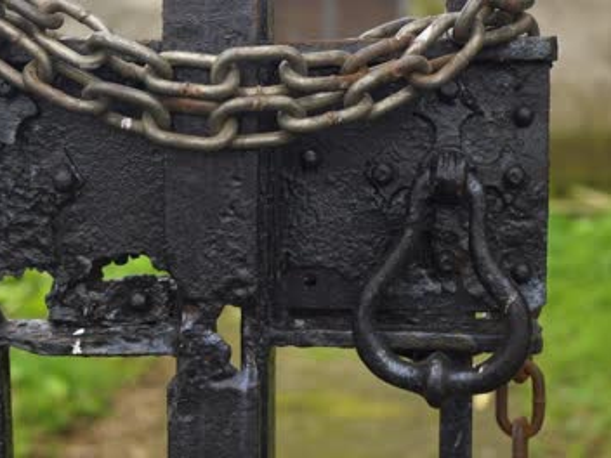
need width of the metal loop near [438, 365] 10.0 centimetres, roughly.
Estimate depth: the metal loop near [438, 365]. The metal loop near [438, 365] sits about 110.4 centimetres away.
